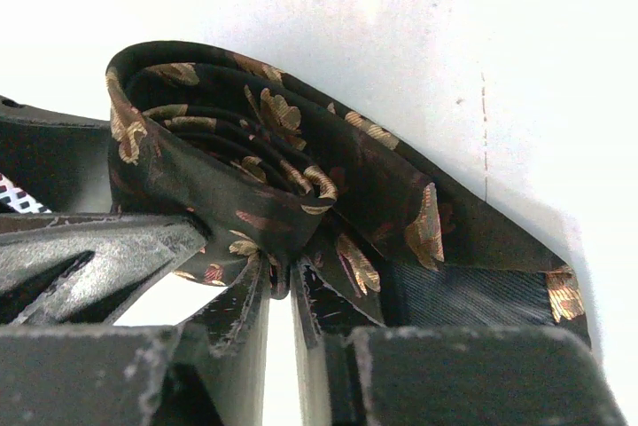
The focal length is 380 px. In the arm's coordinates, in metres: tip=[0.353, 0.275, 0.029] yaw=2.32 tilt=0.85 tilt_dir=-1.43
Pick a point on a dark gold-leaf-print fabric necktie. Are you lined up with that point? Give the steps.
Dark gold-leaf-print fabric necktie: at (245, 153)
Where the gripper would land if it went straight down: (315, 238)
Gap right in the image ≈ -0.006 m
Gap up in the image ≈ 0.044 m
Image right, in the arm's axes = (cos(yaw), sin(yaw)) = (cos(2.32), sin(2.32)) = (-0.681, 0.732)
Image up, in the arm's axes = (-sin(yaw), cos(yaw)) = (-0.732, -0.681)
Move = gap right × image right + gap up × image up = -0.006 × (-0.681, 0.732) + 0.044 × (-0.732, -0.681) = (-0.028, -0.034) m
Target = tip + move = (0.353, 0.275) + (-0.028, -0.034) = (0.325, 0.241) m
Distance to move = √((-0.028)² + (-0.034)²) = 0.044 m
Lined up (within 0.02 m)? 0.044 ≥ 0.02, so no
